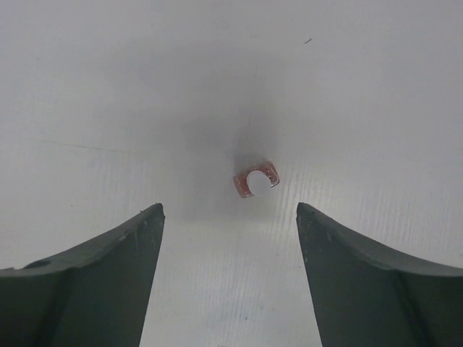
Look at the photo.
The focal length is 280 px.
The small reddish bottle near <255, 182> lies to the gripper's right.
